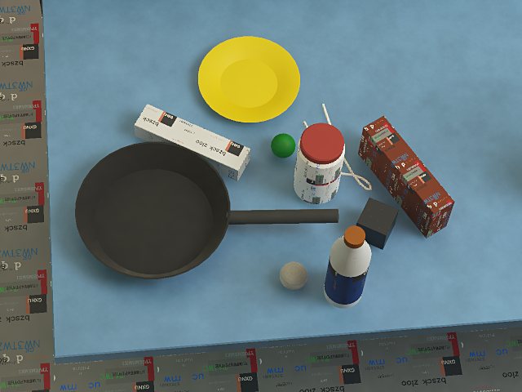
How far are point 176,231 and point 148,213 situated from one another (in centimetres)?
5.5

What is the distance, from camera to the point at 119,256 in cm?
216.5

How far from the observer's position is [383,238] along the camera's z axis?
216.0 cm

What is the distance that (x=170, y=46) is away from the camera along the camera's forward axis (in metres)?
2.357

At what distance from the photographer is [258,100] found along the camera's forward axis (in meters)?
2.308

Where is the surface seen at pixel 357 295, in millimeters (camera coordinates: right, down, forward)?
(146, 150, 2114)

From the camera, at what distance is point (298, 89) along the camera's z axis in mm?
2306

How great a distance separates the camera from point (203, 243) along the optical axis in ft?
7.154

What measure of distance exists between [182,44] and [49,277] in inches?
29.18

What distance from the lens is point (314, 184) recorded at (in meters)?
2.162

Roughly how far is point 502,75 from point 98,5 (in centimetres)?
69.6

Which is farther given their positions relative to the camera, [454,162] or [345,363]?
[345,363]

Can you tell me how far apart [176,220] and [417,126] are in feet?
1.415

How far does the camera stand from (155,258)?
2166 mm

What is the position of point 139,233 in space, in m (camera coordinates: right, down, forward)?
(-0.191, 0.059, 2.184)

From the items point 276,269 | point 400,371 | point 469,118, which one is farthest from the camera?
point 400,371

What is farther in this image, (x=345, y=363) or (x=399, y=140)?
(x=345, y=363)
